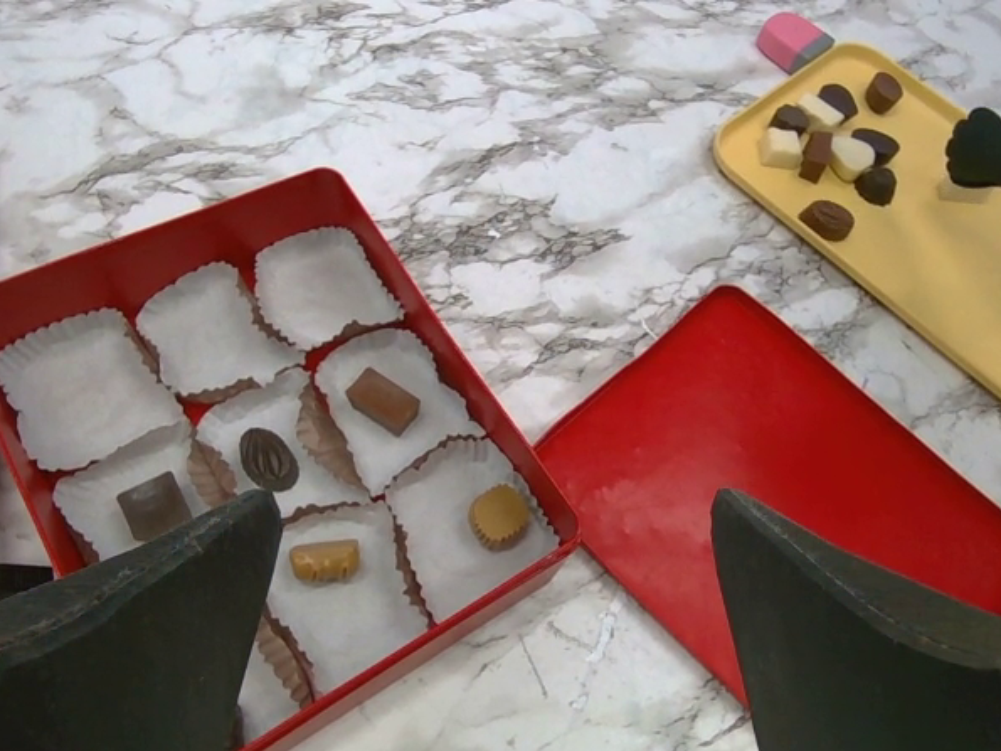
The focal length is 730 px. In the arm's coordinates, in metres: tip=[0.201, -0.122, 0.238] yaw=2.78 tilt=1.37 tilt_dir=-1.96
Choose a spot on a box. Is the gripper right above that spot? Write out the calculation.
Box: at (147, 250)
Going straight down, the gripper lands at: (441, 677)
Error right in the picture ≈ -0.164 m
Error up in the picture ≈ 0.199 m
Picture right, in the arm's axes = (cos(yaw), sin(yaw)) = (cos(2.78), sin(2.78)) = (-0.935, 0.354)
Picture up, in the arm's axes = (-sin(yaw), cos(yaw)) = (-0.354, -0.935)
Move = error right * picture right + error up * picture up = -0.164 * (-0.935, 0.354) + 0.199 * (-0.354, -0.935) = (0.083, -0.244) m
Goal = tip + move = (0.201, -0.122) + (0.083, -0.244) = (0.284, -0.366) m
Length of the move = sqrt(0.083^2 + (-0.244)^2) = 0.258 m
Lined up (within 0.02 m)? 0.258 >= 0.02, so no
